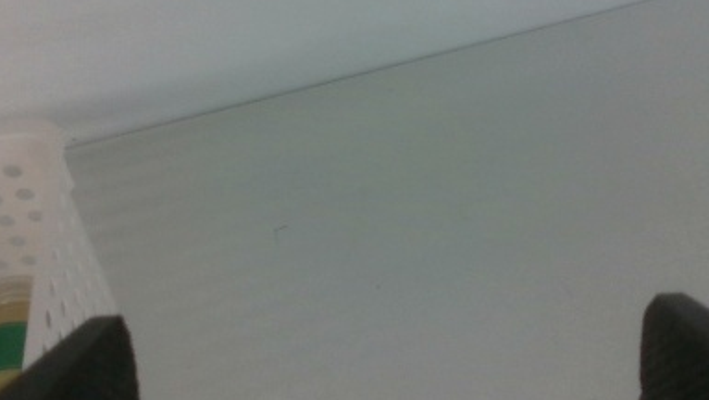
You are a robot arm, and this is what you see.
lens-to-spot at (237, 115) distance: 600 millimeters.
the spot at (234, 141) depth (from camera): 584 millimeters.
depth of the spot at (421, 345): 467 millimeters.
